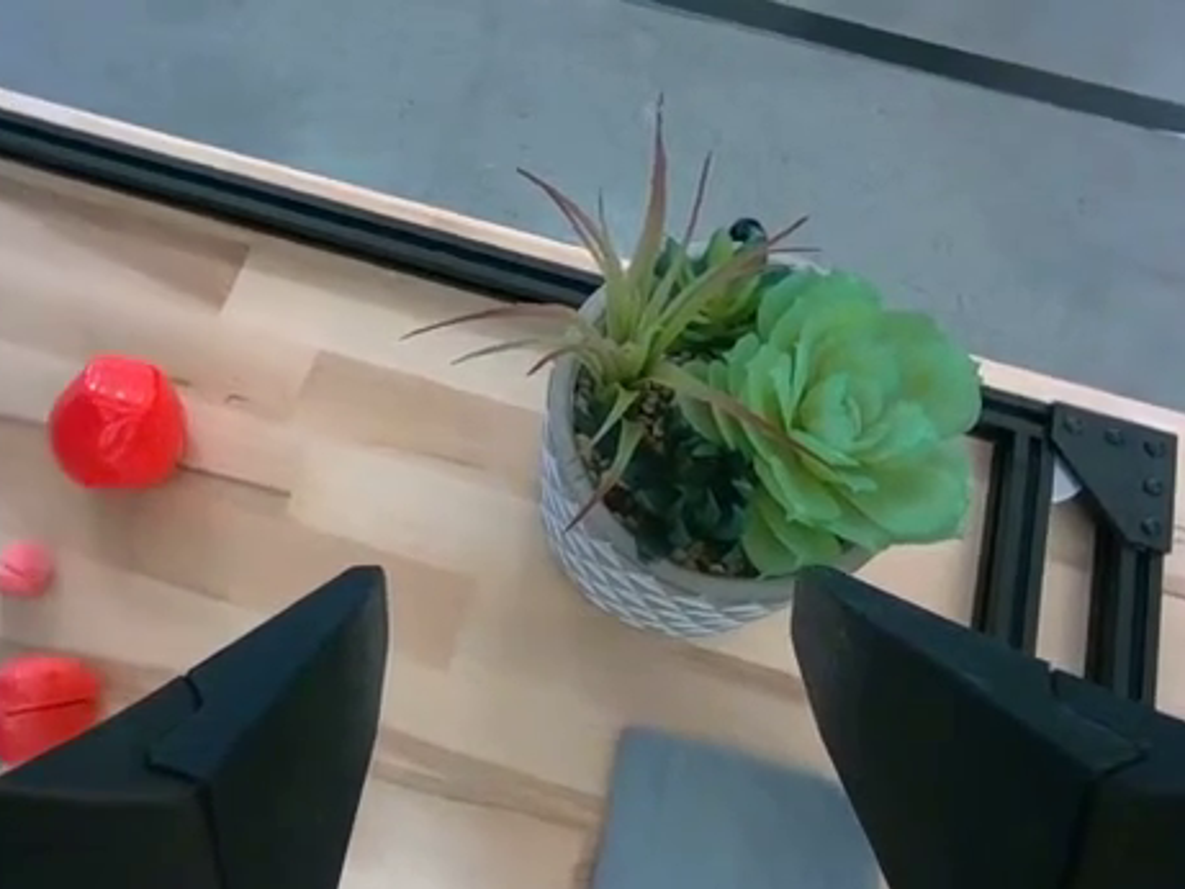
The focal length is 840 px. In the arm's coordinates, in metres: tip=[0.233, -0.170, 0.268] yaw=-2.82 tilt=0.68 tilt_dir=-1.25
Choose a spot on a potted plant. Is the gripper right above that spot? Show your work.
Potted plant: at (672, 525)
Spot straight below the gripper: (557, 695)
Offset right in the image ≈ 0.033 m
Offset up in the image ≈ 0.045 m
Image right, in the arm's axes = (cos(yaw), sin(yaw)) = (cos(-2.82), sin(-2.82)) = (-0.949, -0.316)
Image up, in the arm's axes = (-sin(yaw), cos(yaw)) = (0.316, -0.949)
Move = offset right * image right + offset up * image up = 0.033 * (-0.949, -0.316) + 0.045 * (0.316, -0.949) = (-0.017, -0.053) m
Goal = tip + move = (0.233, -0.170) + (-0.017, -0.053) = (0.216, -0.223) m
Distance to move = sqrt((-0.017)^2 + (-0.053)^2) = 0.056 m
Lined up (within 0.02 m)? 0.056 >= 0.02, so no
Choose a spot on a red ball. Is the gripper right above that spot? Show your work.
Red ball: at (116, 412)
Spot straight below the gripper: (557, 695)
Offset right in the image ≈ -0.188 m
Offset up in the image ≈ 0.113 m
Image right, in the arm's axes = (cos(yaw), sin(yaw)) = (cos(-2.82), sin(-2.82)) = (-0.949, -0.316)
Image up, in the arm's axes = (-sin(yaw), cos(yaw)) = (0.316, -0.949)
Move = offset right * image right + offset up * image up = -0.188 * (-0.949, -0.316) + 0.113 * (0.316, -0.949) = (0.214, -0.048) m
Goal = tip + move = (0.233, -0.170) + (0.214, -0.048) = (0.447, -0.218) m
Distance to move = sqrt(0.214^2 + (-0.048)^2) = 0.219 m
Lined up (within 0.02 m)? 0.219 >= 0.02, so no
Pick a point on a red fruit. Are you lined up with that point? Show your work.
Red fruit: at (37, 705)
Spot straight below the gripper: (557, 695)
Offset right in the image ≈ -0.209 m
Offset up in the image ≈ -0.006 m
Image right, in the arm's axes = (cos(yaw), sin(yaw)) = (cos(-2.82), sin(-2.82)) = (-0.949, -0.316)
Image up, in the arm's axes = (-sin(yaw), cos(yaw)) = (0.316, -0.949)
Move = offset right * image right + offset up * image up = -0.209 * (-0.949, -0.316) + (-0.006) * (0.316, -0.949) = (0.196, 0.072) m
Goal = tip + move = (0.233, -0.170) + (0.196, 0.072) = (0.429, -0.098) m
Distance to move = sqrt(0.196^2 + 0.072^2) = 0.209 m
Lined up (within 0.02 m)? 0.209 >= 0.02, so no
